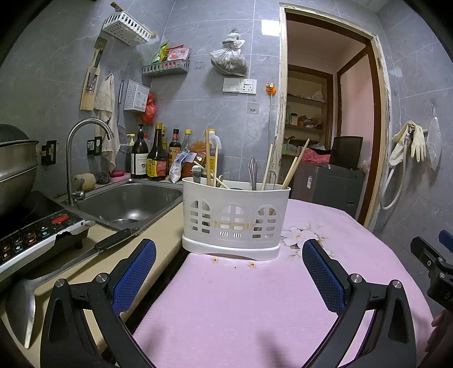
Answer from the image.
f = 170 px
Q: Which of the pink flowered cloth near (224, 312) or the tap near (79, 196) is the shorter distance from the camera? Format: JSON
A: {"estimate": "pink flowered cloth"}
Q: In the real world, how wide is the white plastic utensil caddy near (224, 221) in cm? A rough figure will do. Format: JSON
A: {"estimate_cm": 17}
